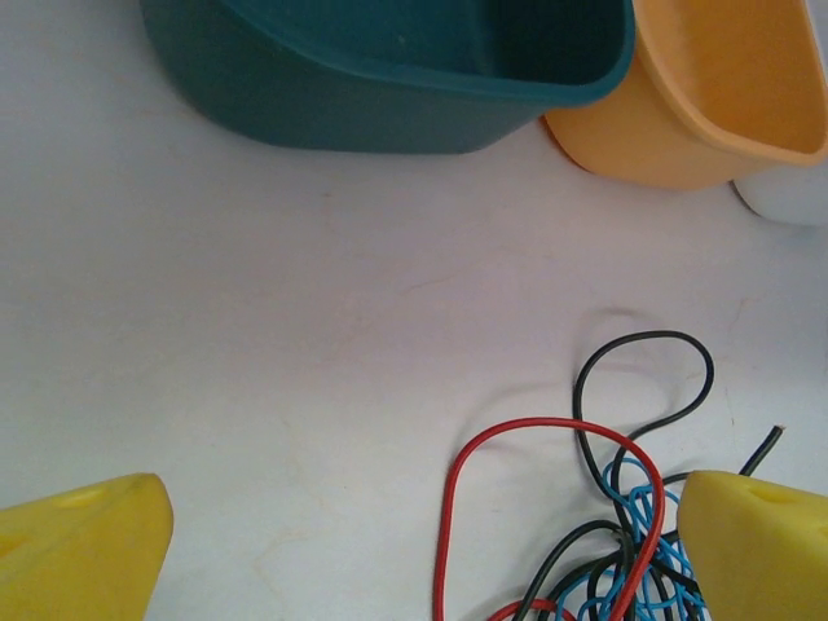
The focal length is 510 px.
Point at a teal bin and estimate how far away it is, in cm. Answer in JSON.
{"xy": [383, 76], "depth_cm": 11.9}
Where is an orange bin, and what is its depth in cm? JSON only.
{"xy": [719, 100], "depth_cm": 30.3}
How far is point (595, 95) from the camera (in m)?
0.161
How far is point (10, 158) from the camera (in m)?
0.132
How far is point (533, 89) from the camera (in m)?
0.144
